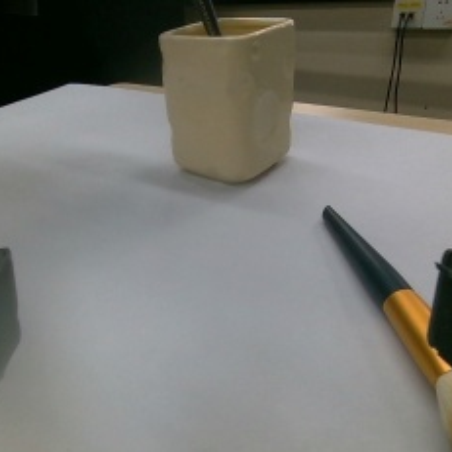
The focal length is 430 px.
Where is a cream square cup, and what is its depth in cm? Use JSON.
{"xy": [227, 71], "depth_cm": 28.2}
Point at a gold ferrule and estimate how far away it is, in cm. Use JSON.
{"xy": [407, 310], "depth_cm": 18.6}
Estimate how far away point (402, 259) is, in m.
0.238
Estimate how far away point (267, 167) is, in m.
0.339
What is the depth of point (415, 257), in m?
0.239
